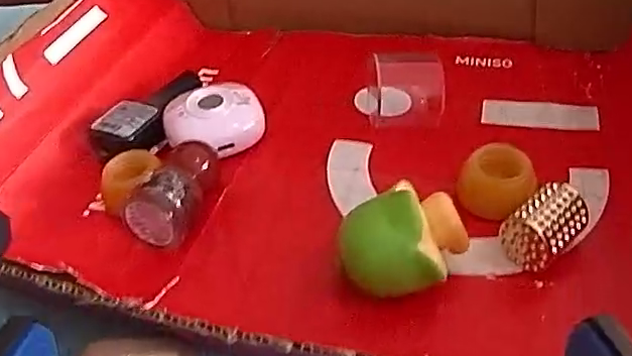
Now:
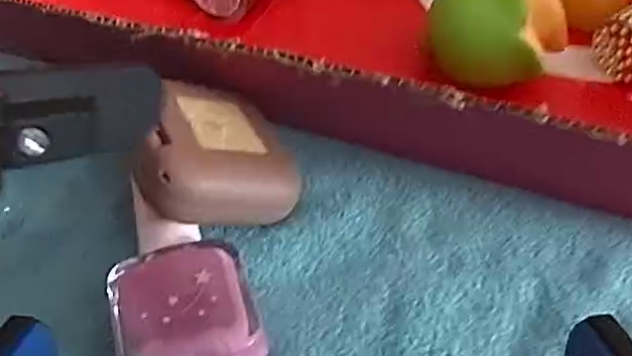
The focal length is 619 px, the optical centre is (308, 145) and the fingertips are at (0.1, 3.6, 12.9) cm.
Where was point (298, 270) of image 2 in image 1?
out of view
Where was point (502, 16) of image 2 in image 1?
[402, 236]
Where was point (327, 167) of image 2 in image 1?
out of view
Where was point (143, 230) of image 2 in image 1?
out of view
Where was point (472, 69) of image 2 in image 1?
[382, 283]
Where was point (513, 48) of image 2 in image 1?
[416, 264]
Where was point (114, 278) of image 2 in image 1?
out of view
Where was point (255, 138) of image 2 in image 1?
out of view
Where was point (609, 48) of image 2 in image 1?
[516, 240]
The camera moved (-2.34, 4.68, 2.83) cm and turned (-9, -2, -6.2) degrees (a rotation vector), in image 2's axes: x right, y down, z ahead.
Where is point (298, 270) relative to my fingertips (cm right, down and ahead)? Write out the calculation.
Same point in image 1: out of view, so can't triangulate
Estimated depth: about 16.7 cm
Right of the camera = (x - centre x) * depth / focal length = (298 - 308) * 16.7 / 619 = -0.3 cm
Down from the camera = (y - centre y) * depth / focal length = (270 - 145) * 16.7 / 619 = 3.4 cm
Offset = (right, down, depth) - fingertips = (-0.3, 3.4, 16.7) - (0.1, 3.6, 12.9) = (-0.4, -0.2, 3.8) cm
Would the fingertips close on that exact spot? no
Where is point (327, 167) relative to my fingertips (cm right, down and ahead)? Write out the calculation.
Same point in image 1: out of view, so can't triangulate
Estimated depth: about 19.2 cm
Right of the camera = (x - centre x) * depth / focal length = (327 - 308) * 19.2 / 619 = 0.6 cm
Down from the camera = (y - centre y) * depth / focal length = (167 - 145) * 19.2 / 619 = 0.7 cm
Offset = (right, down, depth) - fingertips = (0.6, 0.7, 19.2) - (0.1, 3.6, 12.9) = (0.5, -2.9, 6.3) cm
Would the fingertips close on that exact spot? no
